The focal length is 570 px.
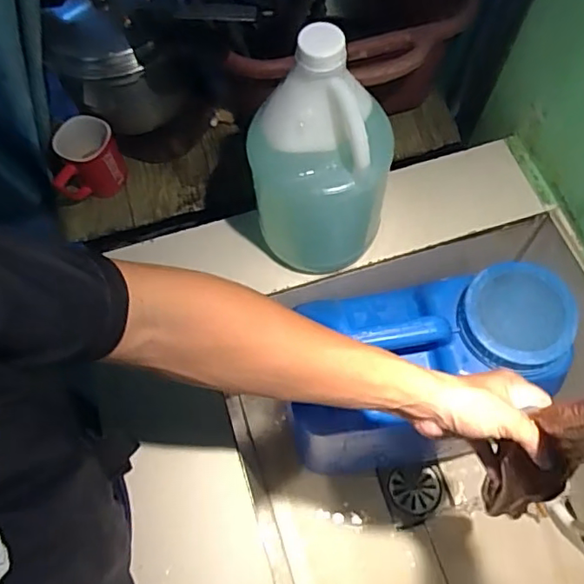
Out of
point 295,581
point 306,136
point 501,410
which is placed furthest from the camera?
point 295,581

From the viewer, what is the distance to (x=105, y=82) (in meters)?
0.71

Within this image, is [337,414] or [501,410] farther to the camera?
[337,414]

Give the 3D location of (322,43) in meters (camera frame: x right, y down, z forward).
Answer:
(0.025, -0.203, 0.467)

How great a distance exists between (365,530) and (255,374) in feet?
2.02

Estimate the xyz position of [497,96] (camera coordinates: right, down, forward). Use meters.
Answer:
(0.280, -0.267, 0.775)

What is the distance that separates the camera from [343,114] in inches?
19.88

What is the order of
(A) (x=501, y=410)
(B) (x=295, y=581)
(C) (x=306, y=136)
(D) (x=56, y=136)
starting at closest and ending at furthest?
(A) (x=501, y=410) < (C) (x=306, y=136) < (D) (x=56, y=136) < (B) (x=295, y=581)

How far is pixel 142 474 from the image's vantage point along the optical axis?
0.62 metres

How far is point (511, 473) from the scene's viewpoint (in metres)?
0.50

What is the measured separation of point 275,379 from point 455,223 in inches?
16.19

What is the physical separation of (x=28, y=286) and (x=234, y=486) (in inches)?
14.90

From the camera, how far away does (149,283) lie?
38.6 cm

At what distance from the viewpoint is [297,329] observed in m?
0.43

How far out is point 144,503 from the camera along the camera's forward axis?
2.026 ft

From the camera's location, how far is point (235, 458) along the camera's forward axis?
24.51 inches

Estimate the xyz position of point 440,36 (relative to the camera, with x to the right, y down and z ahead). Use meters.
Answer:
(0.183, -0.316, 0.703)

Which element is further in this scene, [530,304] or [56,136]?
[56,136]

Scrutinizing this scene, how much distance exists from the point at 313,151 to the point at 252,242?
21.8 cm

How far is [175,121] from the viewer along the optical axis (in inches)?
33.22

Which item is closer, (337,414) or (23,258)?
(23,258)

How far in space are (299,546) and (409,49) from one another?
74.0cm

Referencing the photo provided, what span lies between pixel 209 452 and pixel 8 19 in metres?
0.54
